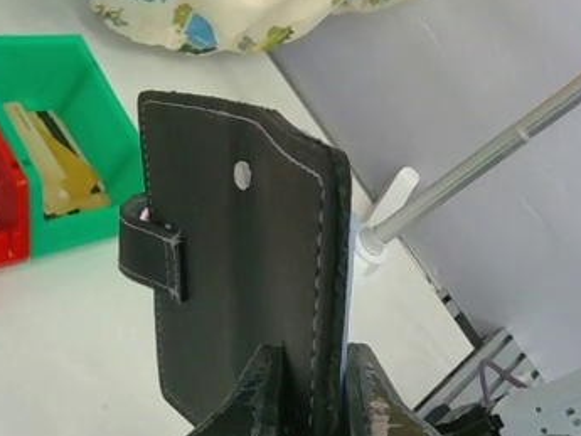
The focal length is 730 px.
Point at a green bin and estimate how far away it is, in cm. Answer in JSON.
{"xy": [32, 69], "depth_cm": 63.4}
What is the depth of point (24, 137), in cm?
63.2
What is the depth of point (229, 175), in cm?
15.1
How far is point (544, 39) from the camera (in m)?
0.832
